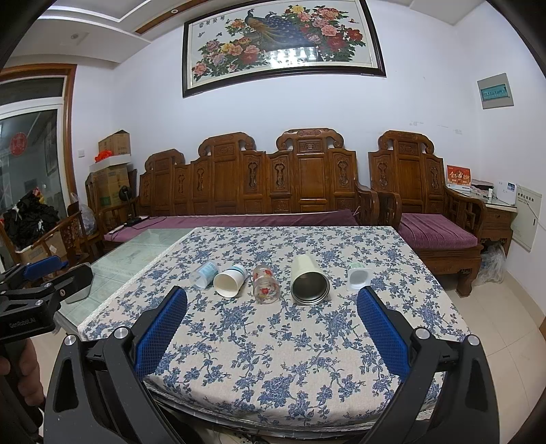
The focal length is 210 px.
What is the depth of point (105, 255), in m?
0.810
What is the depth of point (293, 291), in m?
0.467
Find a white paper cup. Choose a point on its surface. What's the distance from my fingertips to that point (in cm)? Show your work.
Where the fingertips would meet: at (273, 288), depth: about 12.9 cm
White paper cup: at (228, 282), depth: about 50.8 cm
Forward = object depth - fingertip depth = 50.8 - 12.9 = 37.9 cm
Right of the fingertips: about -10.9 cm
Down from the fingertips: about 9.5 cm
Total distance = sqrt(forward^2 + right^2 + down^2) = sqrt(37.9^2 + (-10.9)^2 + 9.5^2) = 40.6 cm
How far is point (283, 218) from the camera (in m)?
1.469
